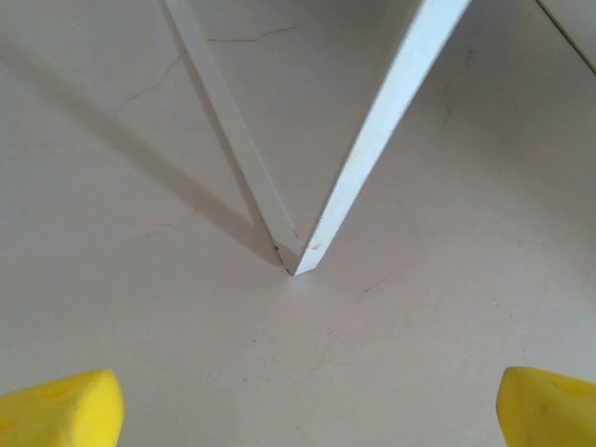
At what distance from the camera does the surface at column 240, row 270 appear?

around 189 mm

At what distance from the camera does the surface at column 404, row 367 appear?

around 185 mm

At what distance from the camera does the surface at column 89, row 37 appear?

around 226 mm

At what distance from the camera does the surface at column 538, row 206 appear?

around 243 mm

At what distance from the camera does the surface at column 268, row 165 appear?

around 216 mm

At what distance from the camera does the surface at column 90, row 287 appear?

around 172 mm

